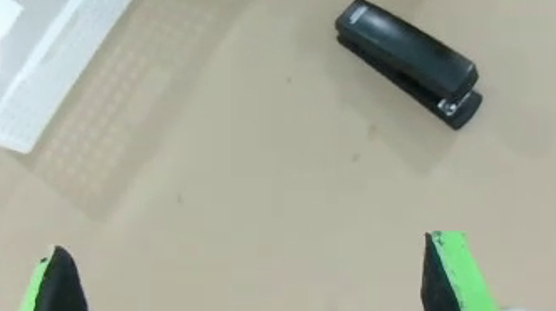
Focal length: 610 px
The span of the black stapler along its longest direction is 11.8 centimeters.
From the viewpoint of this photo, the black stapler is 40.4 centimeters away.
